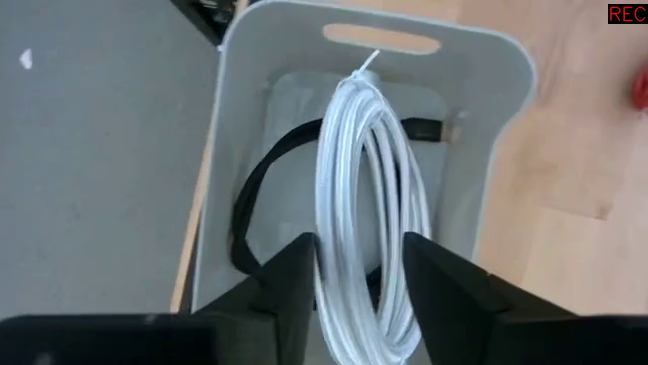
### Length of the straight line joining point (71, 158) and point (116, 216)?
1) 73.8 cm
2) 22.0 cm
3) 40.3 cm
2) 22.0 cm

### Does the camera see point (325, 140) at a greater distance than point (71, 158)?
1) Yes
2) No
2) No

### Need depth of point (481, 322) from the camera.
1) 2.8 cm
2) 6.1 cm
2) 6.1 cm

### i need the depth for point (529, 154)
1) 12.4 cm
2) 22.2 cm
2) 22.2 cm

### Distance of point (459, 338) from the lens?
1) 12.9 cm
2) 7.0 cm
2) 7.0 cm

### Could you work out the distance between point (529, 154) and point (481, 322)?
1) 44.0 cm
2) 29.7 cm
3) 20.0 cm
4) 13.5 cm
3) 20.0 cm

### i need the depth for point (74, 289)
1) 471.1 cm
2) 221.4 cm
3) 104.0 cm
3) 104.0 cm

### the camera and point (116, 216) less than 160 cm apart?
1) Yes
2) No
1) Yes

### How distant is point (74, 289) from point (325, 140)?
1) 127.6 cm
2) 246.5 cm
1) 127.6 cm

